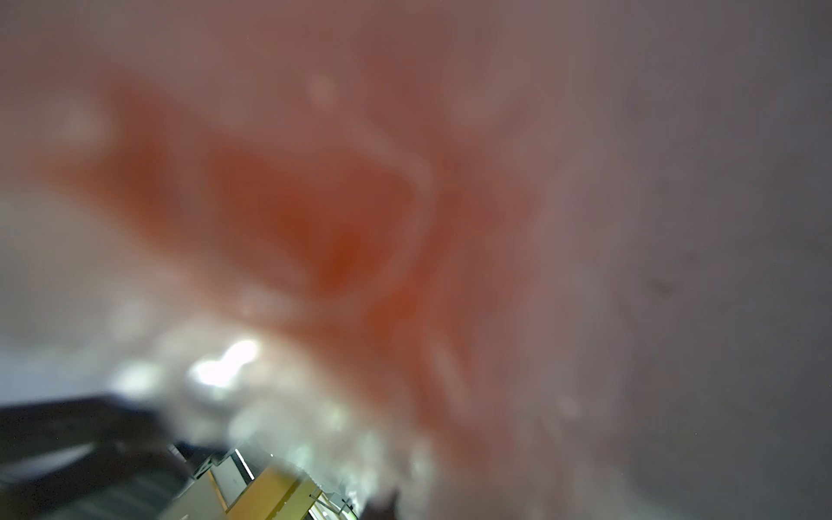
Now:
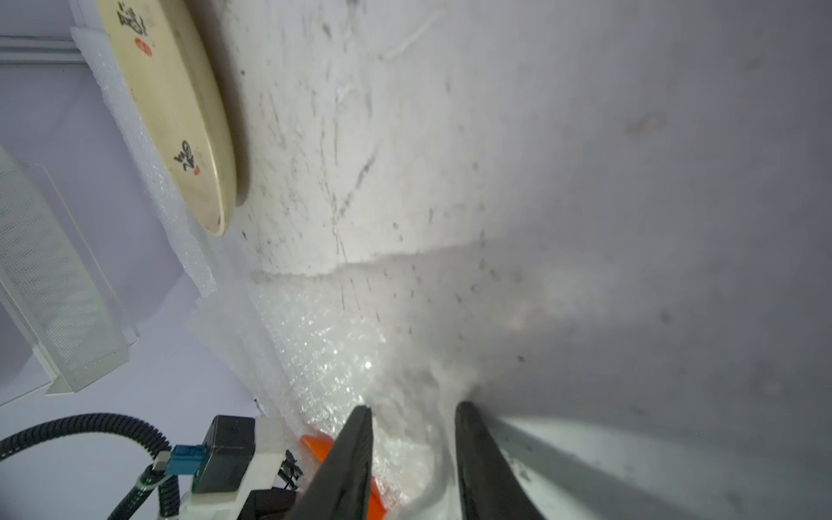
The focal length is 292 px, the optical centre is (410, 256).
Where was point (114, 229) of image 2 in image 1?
out of view
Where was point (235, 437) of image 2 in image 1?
moved
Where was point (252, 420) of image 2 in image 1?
moved
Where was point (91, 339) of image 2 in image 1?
out of view
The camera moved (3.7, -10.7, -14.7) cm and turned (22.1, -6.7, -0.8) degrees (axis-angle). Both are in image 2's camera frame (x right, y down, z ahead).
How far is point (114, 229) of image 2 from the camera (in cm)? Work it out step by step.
Match in image 1: out of view, so can't triangulate
Depth by eye ≈ 55.5 cm
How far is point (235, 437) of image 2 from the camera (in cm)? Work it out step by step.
Match in image 1: it moved, so can't triangulate
Depth by eye ≈ 18.6 cm
